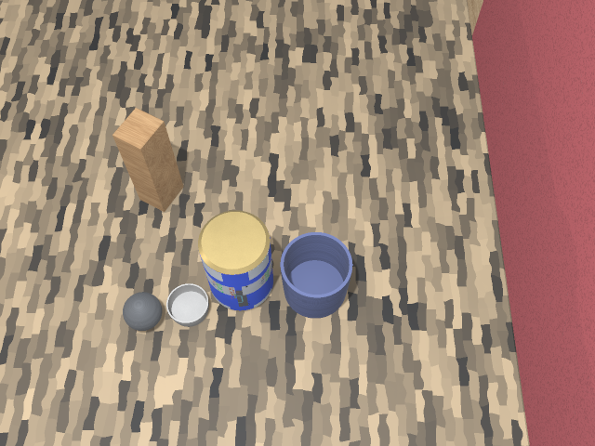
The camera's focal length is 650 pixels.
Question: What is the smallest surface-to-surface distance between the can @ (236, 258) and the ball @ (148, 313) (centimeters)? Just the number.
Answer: 5.7

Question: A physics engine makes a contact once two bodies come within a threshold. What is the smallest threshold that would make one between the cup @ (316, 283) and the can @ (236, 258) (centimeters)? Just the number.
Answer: 1.0

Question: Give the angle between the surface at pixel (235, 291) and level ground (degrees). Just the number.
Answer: 90

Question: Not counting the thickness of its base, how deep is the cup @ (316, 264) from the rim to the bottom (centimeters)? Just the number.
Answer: 6.1

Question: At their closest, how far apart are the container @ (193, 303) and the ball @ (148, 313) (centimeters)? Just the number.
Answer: 0.5

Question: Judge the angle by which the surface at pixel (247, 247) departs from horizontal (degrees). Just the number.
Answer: 0

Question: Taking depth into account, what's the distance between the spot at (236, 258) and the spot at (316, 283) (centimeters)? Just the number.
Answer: 13.2

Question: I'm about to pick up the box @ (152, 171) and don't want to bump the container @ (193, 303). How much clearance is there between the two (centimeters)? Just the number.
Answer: 11.0

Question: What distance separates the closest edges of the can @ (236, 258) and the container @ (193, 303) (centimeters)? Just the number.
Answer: 0.7

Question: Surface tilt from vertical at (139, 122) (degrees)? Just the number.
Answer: 90

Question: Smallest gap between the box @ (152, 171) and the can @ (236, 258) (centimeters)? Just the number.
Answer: 10.0

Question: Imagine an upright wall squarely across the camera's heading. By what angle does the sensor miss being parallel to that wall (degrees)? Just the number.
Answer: 62

